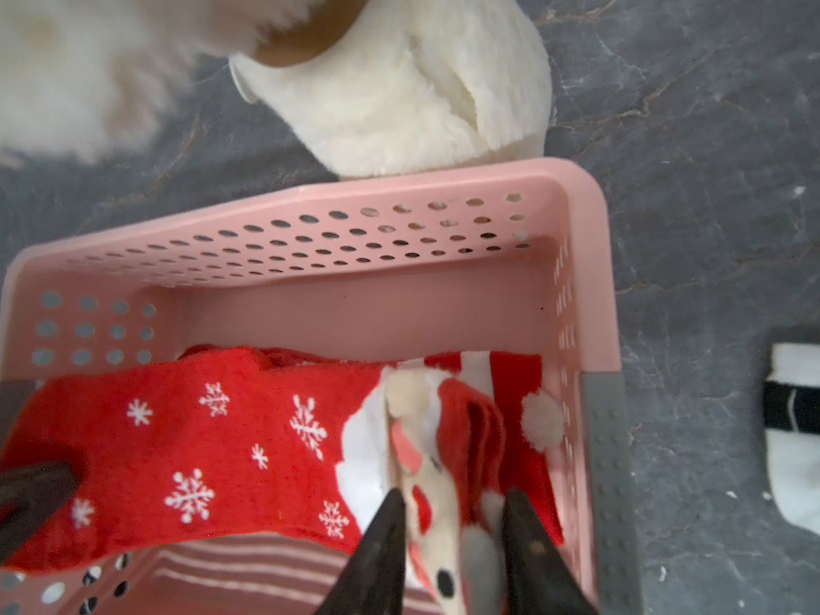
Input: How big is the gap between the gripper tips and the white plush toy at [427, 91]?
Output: Approximately 117mm.
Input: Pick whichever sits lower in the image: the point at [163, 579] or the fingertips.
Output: The point at [163, 579].
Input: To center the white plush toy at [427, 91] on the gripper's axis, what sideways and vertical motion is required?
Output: Left by 11mm and up by 96mm.
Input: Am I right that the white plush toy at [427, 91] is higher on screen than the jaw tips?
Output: Yes.
